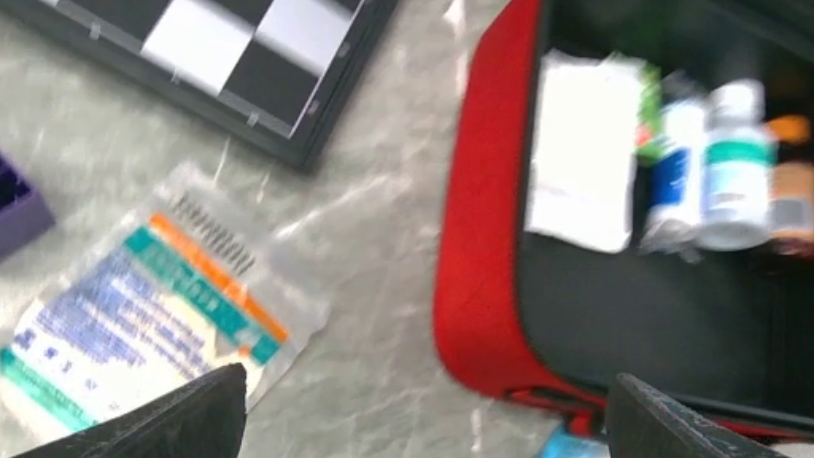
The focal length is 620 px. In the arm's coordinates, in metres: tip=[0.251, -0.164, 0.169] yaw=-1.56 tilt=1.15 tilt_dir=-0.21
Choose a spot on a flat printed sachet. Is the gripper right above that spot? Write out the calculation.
Flat printed sachet: at (150, 306)
Going straight down, the gripper lands at: (290, 410)
Error right in the picture ≈ -0.064 m
Error up in the picture ≈ 0.042 m
Picture right, in the arm's axes = (cos(yaw), sin(yaw)) = (cos(-1.56), sin(-1.56)) = (0.011, -1.000)
Picture up, in the arm's axes = (-sin(yaw), cos(yaw)) = (1.000, 0.011)
Move = error right · picture right + error up · picture up = -0.064 · (0.011, -1.000) + 0.042 · (1.000, 0.011) = (0.041, 0.064) m
New position = tip + move = (0.251, -0.164) + (0.041, 0.064) = (0.292, -0.100) m
Distance to move = √(0.041² + 0.064²) = 0.076 m
Lined up (within 0.02 m)? 0.076 ≥ 0.02, so no
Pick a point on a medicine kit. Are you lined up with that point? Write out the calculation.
Medicine kit: at (476, 242)
Going straight down, the gripper lands at: (290, 410)
Error right in the picture ≈ 0.069 m
Error up in the picture ≈ 0.076 m
Picture right, in the arm's axes = (cos(yaw), sin(yaw)) = (cos(-1.56), sin(-1.56)) = (0.011, -1.000)
Picture up, in the arm's axes = (-sin(yaw), cos(yaw)) = (1.000, 0.011)
Move = error right · picture right + error up · picture up = 0.069 · (0.011, -1.000) + 0.076 · (1.000, 0.011) = (0.077, -0.068) m
New position = tip + move = (0.251, -0.164) + (0.077, -0.068) = (0.328, -0.232) m
Distance to move = √(0.077² + (-0.068)²) = 0.103 m
Lined up (within 0.02 m)? 0.103 ≥ 0.02, so no
